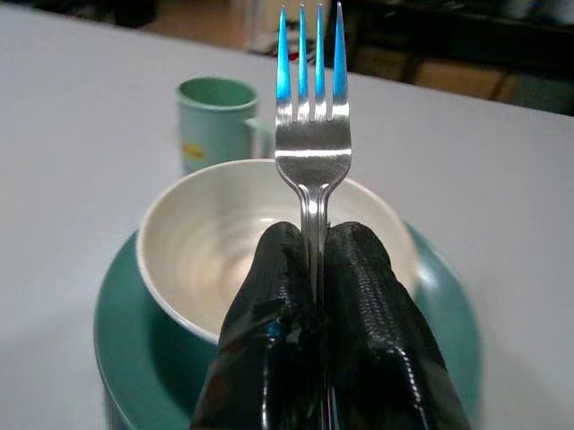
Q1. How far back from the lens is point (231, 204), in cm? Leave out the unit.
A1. 26.6

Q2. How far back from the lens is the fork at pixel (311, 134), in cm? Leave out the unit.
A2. 12.0

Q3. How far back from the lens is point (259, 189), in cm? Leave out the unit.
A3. 27.1

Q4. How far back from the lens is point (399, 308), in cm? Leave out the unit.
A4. 6.3

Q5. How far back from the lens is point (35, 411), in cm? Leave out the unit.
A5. 19.0

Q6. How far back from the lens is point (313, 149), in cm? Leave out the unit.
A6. 11.9

